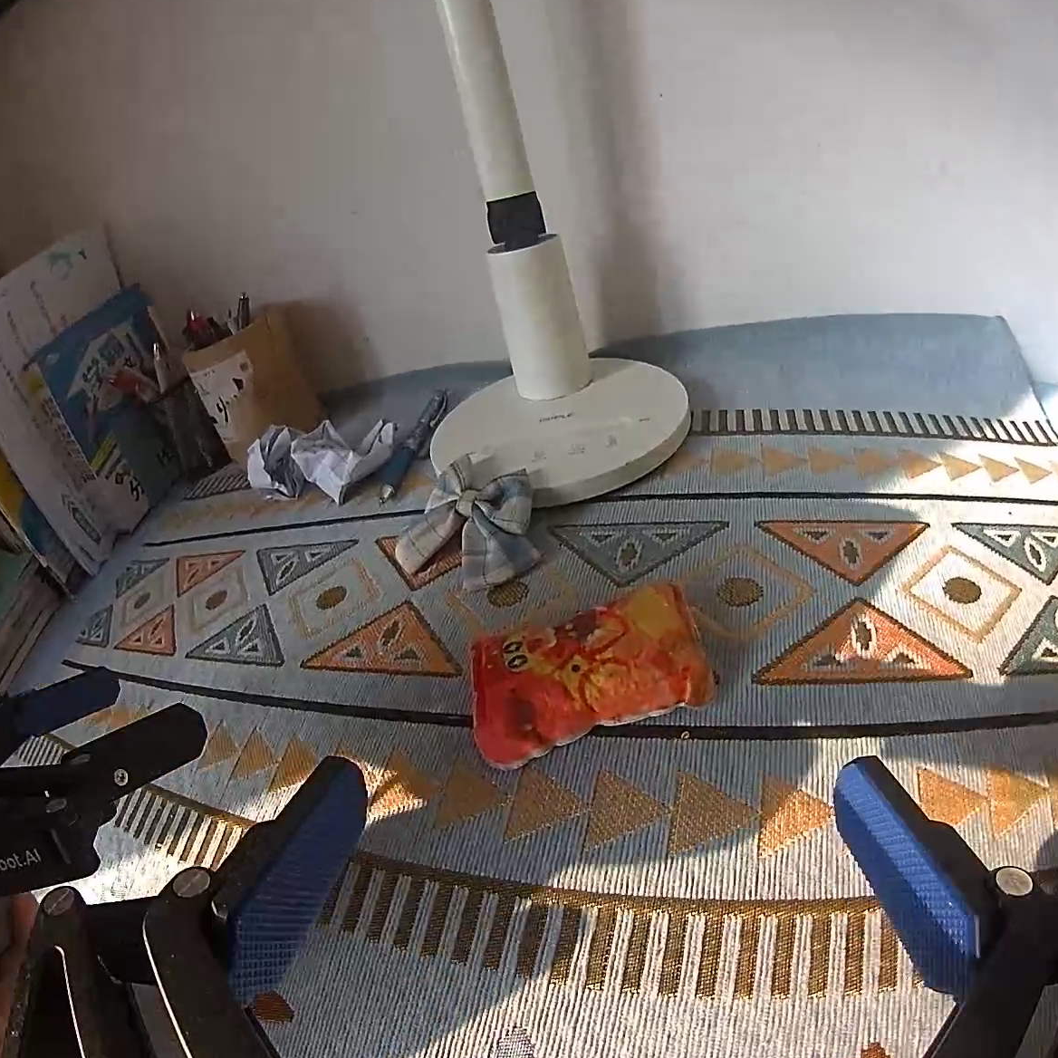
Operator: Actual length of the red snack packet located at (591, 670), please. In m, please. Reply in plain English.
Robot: The real-world length of the red snack packet located at (591, 670) comes to approximately 0.083 m.
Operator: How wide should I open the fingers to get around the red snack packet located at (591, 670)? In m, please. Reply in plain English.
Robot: The red snack packet located at (591, 670) has a width of 0.039 m.
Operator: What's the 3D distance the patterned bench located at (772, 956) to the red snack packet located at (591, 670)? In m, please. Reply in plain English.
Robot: Going straight from the patterned bench located at (772, 956) to the red snack packet located at (591, 670) covers 0.108 m.
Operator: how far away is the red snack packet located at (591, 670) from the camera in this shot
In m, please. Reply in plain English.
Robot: Measured from the camera, the red snack packet located at (591, 670) is 0.184 m away.
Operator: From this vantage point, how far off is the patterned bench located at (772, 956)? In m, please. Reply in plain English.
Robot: In camera coordinates, the patterned bench located at (772, 956) has a depth of 0.128 m.
